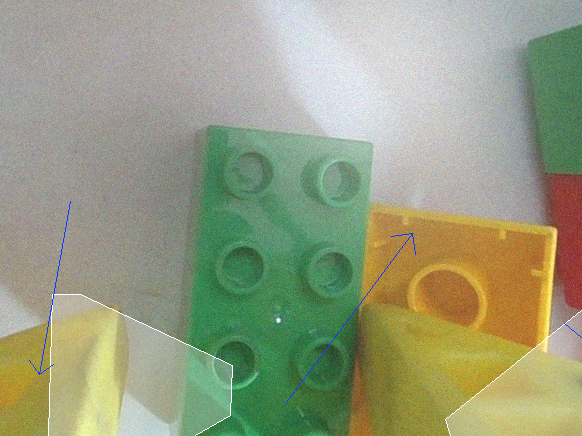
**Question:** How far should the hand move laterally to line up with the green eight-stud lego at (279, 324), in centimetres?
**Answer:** For the green eight-stud lego at (279, 324): 0.7 centimeters right.

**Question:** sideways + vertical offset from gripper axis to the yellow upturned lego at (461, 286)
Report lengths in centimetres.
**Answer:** Move 4.0 centimeters right and 1.0 centimeters up.

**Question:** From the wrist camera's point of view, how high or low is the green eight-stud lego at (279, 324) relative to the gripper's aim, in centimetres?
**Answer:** Moving 0.5 centimeters up aligns it.

